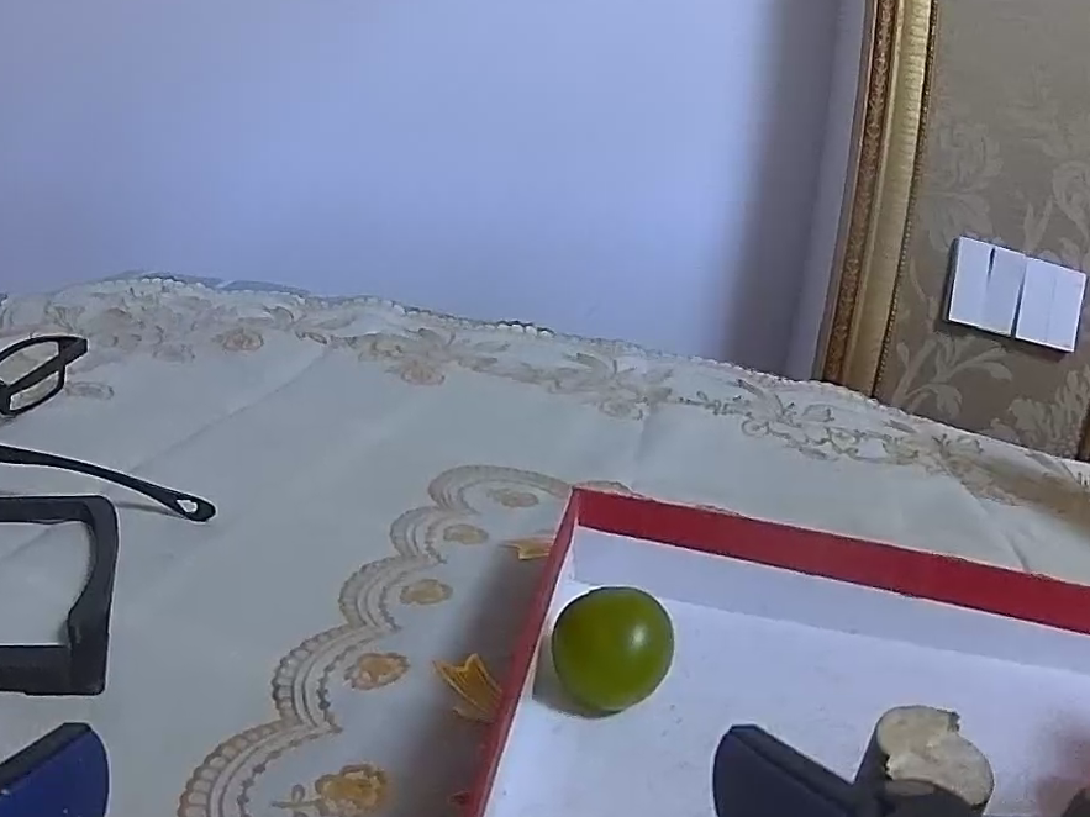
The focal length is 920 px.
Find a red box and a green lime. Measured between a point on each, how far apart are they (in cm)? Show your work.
Red box: pixel (805, 632), depth ≈ 30.2 cm
Green lime: pixel (612, 638), depth ≈ 24.5 cm
Gap across the image ≈ 8.4 cm
Depth gap = 30.2 - 24.5 = 5.7 cm
Straight-line distance = √(gap across the image² + depth gap²) = √(8.4² + 5.7²) = 10.2 cm
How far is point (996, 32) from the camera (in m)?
0.709
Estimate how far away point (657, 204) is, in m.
0.917
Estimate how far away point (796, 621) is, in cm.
30.6
